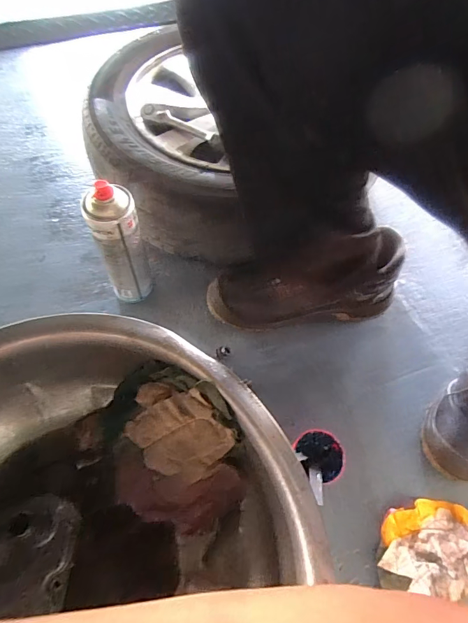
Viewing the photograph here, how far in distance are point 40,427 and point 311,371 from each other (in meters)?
0.39

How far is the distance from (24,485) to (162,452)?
19.0 centimetres

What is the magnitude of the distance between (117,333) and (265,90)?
30.0 centimetres

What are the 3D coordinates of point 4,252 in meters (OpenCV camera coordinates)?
(-0.416, -0.107, 0.696)

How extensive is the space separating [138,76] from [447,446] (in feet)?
2.62

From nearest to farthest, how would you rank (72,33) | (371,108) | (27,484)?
(371,108), (27,484), (72,33)

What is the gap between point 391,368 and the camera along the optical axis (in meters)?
0.61

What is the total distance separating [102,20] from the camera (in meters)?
1.10

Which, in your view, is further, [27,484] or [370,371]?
[370,371]

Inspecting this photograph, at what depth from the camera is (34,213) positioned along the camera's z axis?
0.75m

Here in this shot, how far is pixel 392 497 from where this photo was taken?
0.52m

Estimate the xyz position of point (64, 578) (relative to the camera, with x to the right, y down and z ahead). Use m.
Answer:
(-0.192, 0.302, 0.435)

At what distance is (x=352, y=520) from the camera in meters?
0.50

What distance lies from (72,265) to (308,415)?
475 millimetres

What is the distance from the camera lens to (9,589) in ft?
1.38

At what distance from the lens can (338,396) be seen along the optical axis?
583 mm

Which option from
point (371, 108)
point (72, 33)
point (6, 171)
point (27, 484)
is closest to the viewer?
point (371, 108)

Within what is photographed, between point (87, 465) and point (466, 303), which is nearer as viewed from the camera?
point (87, 465)

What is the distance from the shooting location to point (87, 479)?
0.49m

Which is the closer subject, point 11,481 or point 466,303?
point 11,481

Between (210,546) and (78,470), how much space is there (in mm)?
193

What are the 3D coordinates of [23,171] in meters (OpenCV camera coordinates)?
(-0.441, -0.294, 0.805)

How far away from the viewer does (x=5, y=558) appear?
1.441ft
